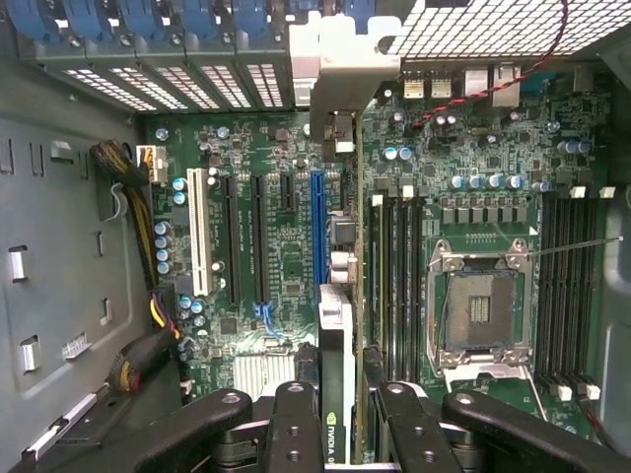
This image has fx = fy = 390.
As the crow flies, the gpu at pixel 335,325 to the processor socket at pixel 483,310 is 19.1 cm.
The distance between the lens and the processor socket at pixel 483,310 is 28.2 cm.
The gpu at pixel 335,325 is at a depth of 13.2 cm.
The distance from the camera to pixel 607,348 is 28.2 cm.
